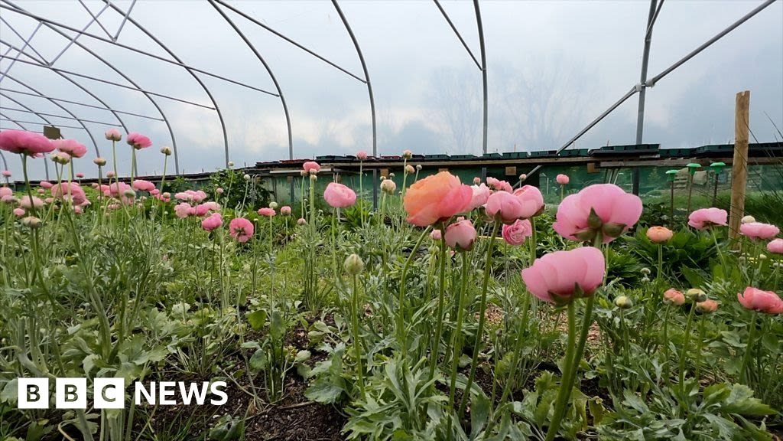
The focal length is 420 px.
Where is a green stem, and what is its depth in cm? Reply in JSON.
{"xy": [481, 317], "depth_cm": 53.8}
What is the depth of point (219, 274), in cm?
113.6
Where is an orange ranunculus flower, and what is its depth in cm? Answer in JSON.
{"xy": [436, 198], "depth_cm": 46.8}
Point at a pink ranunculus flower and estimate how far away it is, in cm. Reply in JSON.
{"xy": [597, 213], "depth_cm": 39.8}
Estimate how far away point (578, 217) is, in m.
0.412
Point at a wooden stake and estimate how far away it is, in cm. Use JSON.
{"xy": [740, 161], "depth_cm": 191.7}
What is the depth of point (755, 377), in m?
0.783
